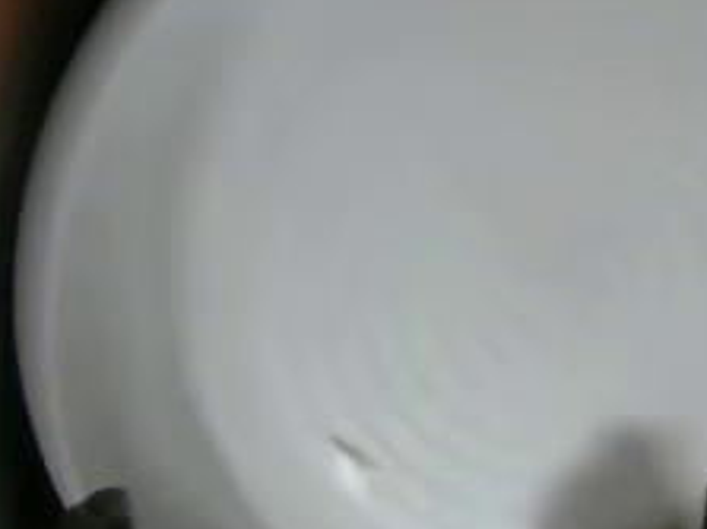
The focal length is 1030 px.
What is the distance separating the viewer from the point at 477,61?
0.18 m

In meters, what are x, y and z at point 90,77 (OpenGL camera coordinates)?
(-0.045, 0.032, -0.178)

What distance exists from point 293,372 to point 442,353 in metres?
0.03

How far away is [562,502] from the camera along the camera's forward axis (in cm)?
21.1

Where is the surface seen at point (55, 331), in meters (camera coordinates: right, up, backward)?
(-0.049, -0.011, -0.178)

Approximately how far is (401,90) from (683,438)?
0.301 feet

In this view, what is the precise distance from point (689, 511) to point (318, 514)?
7.6cm

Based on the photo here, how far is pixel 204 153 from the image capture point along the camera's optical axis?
18.2 cm

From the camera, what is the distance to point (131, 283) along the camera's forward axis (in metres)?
0.18

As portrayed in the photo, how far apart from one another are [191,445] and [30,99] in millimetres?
70

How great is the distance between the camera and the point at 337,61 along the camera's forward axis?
179 millimetres

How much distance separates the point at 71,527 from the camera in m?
0.09

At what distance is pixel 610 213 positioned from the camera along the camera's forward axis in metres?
0.19

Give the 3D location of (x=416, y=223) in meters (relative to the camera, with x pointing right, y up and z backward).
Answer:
(0.012, 0.008, -0.192)

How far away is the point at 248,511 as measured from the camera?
20.7 cm

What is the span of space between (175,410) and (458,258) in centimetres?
5.9

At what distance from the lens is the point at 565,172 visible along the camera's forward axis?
18.9cm
